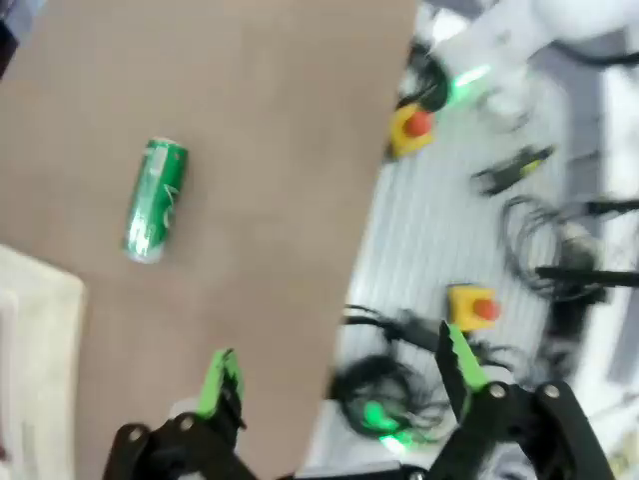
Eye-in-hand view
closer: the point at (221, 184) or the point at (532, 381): The point at (221, 184)
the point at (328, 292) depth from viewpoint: 463 millimeters
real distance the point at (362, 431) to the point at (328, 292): 274 millimeters
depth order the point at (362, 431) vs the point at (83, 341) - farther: The point at (362, 431)
